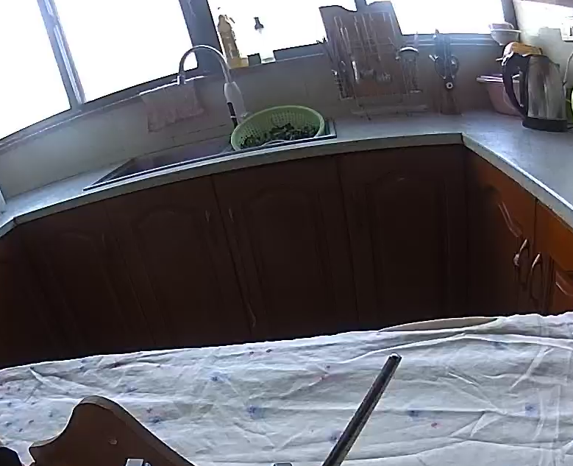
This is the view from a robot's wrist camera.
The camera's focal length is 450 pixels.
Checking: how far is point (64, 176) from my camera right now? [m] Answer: About 1.92 m
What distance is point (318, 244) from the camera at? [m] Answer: About 1.33 m
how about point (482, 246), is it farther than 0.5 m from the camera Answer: Yes
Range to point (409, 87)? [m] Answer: About 1.51 m
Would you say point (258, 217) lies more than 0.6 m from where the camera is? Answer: Yes
